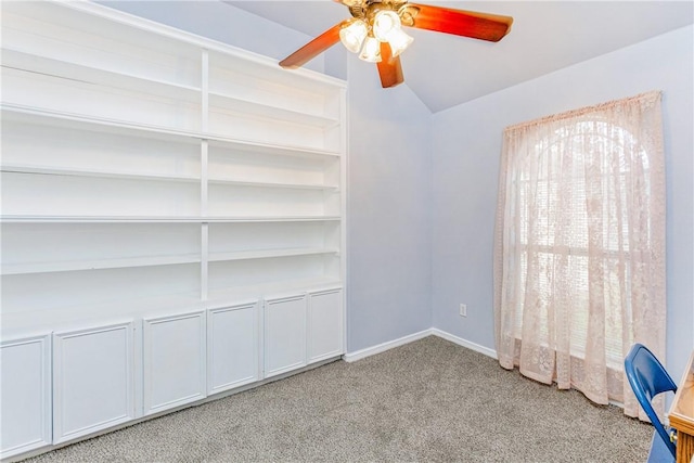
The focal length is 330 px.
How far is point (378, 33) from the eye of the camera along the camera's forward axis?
134cm

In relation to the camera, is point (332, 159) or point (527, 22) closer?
point (527, 22)

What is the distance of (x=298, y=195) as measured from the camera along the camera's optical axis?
3.00m

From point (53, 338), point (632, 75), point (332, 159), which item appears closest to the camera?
point (53, 338)

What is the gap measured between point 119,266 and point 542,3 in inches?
121

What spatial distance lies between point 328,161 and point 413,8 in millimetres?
1751

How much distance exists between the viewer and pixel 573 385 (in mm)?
2398

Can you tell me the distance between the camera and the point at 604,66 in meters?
2.25

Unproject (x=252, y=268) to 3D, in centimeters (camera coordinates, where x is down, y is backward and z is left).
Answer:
(31, -276, 79)

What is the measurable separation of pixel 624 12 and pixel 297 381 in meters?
3.24

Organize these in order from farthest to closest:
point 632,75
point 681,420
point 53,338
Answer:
point 632,75 → point 53,338 → point 681,420

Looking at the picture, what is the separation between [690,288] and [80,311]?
3.64 meters

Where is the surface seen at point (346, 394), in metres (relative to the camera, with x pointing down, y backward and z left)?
(1.16, -2.36, 0.00)

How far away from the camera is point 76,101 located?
2.06 metres

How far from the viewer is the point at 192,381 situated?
217 centimetres

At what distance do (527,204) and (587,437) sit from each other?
158 cm

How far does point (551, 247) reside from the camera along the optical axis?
2.47 metres

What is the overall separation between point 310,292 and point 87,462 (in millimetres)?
1592

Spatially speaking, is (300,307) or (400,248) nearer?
(300,307)

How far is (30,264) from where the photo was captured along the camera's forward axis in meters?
1.90

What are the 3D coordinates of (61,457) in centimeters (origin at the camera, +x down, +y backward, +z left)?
(120, -176, 152)

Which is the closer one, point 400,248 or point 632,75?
point 632,75

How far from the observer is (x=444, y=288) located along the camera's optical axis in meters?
3.44
